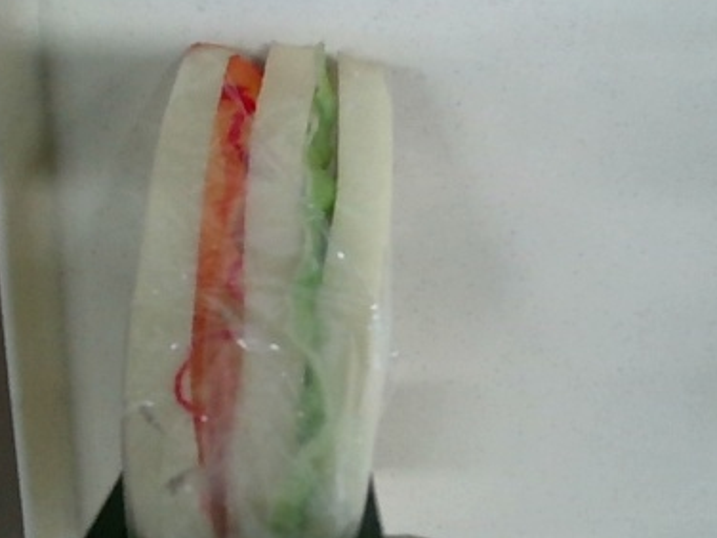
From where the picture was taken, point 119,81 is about 7.0 inches away.
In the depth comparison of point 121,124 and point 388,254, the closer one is point 388,254.
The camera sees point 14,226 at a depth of 7.3 inches.
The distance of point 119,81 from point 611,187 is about 5.0 inches.
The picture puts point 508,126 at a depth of 7.3 inches.
